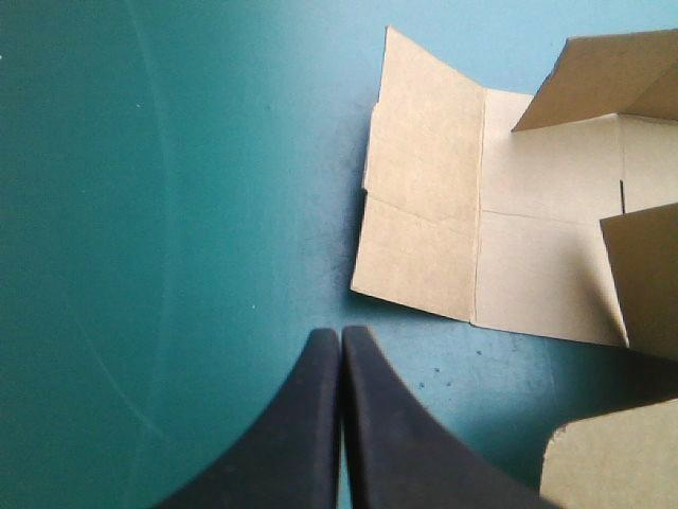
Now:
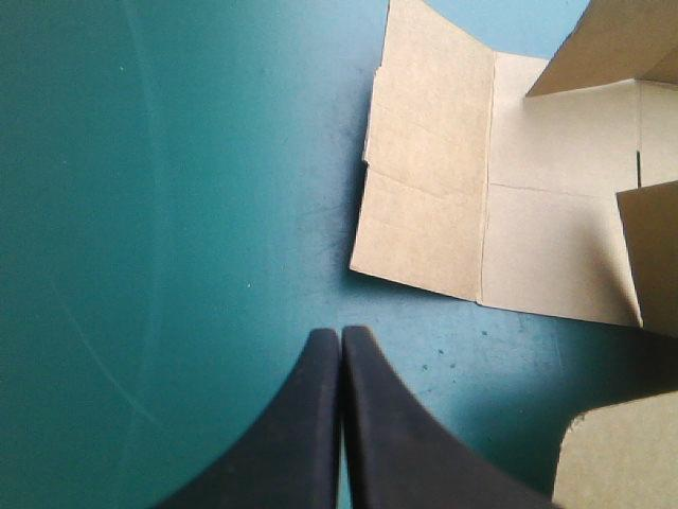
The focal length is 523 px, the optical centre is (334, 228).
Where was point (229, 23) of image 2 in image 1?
[238, 63]
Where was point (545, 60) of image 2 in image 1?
[529, 98]
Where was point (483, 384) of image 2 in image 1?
[478, 402]
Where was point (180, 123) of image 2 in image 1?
[191, 154]
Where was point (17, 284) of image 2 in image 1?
[35, 305]
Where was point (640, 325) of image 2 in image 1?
[626, 344]
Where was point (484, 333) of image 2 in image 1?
[478, 352]
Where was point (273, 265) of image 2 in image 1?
[277, 287]
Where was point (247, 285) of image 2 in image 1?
[252, 306]
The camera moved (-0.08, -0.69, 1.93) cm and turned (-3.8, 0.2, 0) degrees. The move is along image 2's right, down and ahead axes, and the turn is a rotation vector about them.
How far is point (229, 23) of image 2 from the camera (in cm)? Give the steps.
In image 1: (238, 63)
Lens distortion: small
With the camera's turn undone = (238, 63) rotated by (3.8, -0.2, 0) degrees = (234, 24)
Parallax in x = 234 - 229 = 5 px, too small to triangulate
Estimated depth ~ 35.4 cm
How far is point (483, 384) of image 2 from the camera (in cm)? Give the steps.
In image 1: (478, 402)
Lens distortion: small
With the camera's turn undone = (478, 402) rotated by (3.8, -0.2, 0) degrees = (473, 364)
Parallax in y = 364 - 384 = -20 px
Pixels from centre = 364 - 228 = 136 px
Depth = (focal length * move down - pixels from centre * move ahead) / parallax = (523 * (-0.69) - 136 * 1.93) / (-20) = (-360.87 - 262.48) / (-20) = -623.35 / (-20) = 31.2 cm
